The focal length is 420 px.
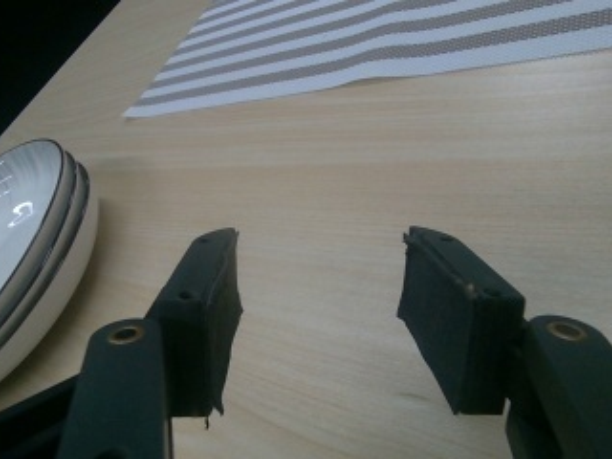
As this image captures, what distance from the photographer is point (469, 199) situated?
16.5 cm

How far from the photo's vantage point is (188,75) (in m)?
0.347

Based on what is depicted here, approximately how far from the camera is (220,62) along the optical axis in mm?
333

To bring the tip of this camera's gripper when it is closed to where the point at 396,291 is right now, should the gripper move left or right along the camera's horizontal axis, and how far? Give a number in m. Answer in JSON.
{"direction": "right", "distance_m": 0.031}

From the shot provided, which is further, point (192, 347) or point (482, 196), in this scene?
point (482, 196)

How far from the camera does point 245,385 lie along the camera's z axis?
0.525 ft

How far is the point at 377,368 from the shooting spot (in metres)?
0.143

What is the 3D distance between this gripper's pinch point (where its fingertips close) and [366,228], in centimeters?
6.9

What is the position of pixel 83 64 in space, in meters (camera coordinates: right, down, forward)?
(-0.282, -0.209, 0.508)

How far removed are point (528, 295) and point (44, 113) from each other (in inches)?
20.59

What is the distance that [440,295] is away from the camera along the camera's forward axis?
8.0 centimetres

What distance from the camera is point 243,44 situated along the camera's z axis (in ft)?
1.088

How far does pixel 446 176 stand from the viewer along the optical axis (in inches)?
6.90

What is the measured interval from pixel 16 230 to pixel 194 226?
0.159 meters

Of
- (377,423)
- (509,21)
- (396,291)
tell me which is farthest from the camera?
(509,21)

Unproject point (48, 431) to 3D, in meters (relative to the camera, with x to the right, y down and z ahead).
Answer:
(-0.037, 0.029, 0.058)

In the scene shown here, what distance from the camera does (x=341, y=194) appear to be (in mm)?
195

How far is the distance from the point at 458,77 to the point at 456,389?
0.566 ft

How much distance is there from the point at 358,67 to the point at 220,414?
0.648 ft

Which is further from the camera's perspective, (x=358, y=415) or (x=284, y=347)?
(x=284, y=347)

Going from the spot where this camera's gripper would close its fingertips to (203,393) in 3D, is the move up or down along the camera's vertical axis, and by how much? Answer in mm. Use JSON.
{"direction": "down", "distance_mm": 23}

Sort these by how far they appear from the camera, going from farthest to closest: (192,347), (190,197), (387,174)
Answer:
(190,197), (387,174), (192,347)

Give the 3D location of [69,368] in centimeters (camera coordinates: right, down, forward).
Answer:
(-12.2, 7.2, 20.7)

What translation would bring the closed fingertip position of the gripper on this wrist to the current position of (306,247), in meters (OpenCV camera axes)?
(-0.003, 0.002, 0.074)

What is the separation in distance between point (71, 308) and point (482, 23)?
275 mm

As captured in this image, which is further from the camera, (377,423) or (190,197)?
(190,197)

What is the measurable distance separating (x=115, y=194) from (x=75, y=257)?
8.5 centimetres
